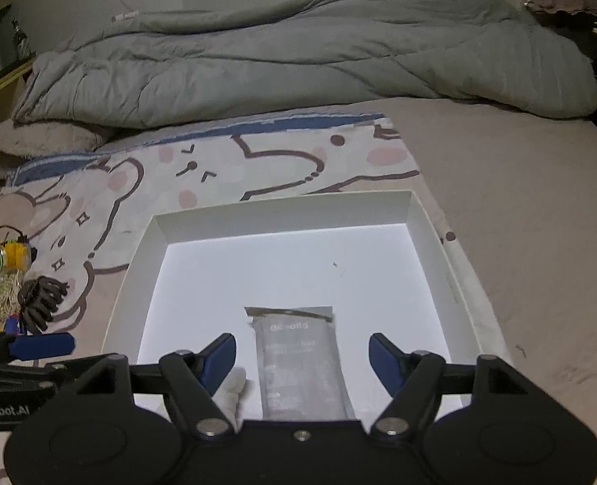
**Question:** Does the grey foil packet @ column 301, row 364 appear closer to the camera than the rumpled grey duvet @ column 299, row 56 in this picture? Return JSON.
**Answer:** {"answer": true}

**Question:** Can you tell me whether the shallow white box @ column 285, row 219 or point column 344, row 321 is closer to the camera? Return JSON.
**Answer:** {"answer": "point column 344, row 321"}

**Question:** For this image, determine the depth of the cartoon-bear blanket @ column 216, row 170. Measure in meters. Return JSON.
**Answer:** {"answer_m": 0.469}

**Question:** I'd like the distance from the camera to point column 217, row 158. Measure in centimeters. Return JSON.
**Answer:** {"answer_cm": 48.0}

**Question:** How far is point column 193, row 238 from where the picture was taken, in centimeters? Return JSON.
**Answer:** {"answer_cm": 37.0}

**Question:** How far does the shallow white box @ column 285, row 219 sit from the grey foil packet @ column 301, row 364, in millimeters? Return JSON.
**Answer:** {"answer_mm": 177}

